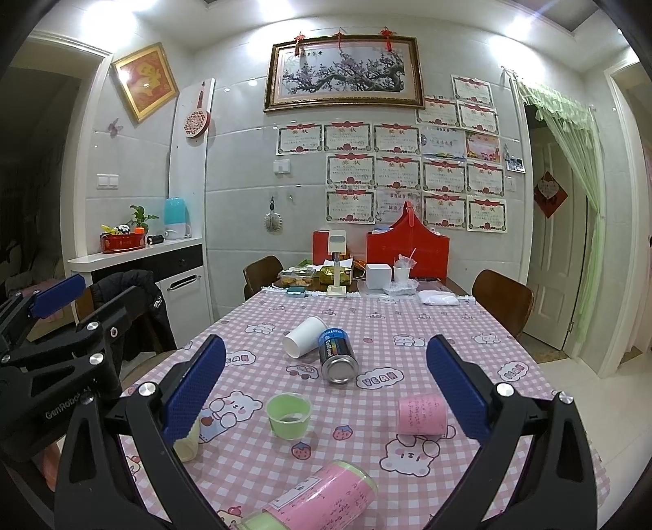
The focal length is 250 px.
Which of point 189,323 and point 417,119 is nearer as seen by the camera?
point 417,119

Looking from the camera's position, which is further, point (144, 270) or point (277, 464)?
point (144, 270)

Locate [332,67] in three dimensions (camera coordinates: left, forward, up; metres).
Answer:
(-0.047, 1.187, 1.212)

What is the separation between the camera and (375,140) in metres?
1.262

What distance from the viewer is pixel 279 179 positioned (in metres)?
1.403

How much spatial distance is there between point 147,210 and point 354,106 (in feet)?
4.781

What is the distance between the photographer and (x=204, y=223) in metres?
1.543

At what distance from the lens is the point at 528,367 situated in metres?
0.381

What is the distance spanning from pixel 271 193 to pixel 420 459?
56.65 inches

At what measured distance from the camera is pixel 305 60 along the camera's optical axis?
1.200 metres

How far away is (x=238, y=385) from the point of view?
400mm

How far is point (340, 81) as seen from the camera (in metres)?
1.202

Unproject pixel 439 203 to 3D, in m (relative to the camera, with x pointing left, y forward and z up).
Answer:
(-0.631, 1.265, 0.348)

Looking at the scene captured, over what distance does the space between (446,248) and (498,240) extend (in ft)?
1.513

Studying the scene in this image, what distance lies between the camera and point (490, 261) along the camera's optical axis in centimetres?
126.4

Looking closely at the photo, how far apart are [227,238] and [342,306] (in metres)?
1.044

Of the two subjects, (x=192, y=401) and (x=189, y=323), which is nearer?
(x=192, y=401)
